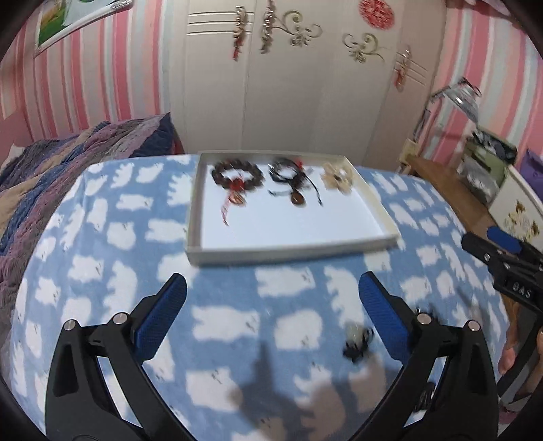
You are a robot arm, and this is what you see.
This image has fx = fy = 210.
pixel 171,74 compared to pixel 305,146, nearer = pixel 171,74
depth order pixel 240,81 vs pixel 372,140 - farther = pixel 372,140
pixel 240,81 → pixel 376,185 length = 833 mm
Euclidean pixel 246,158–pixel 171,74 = 824 mm
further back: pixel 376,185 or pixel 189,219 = pixel 376,185
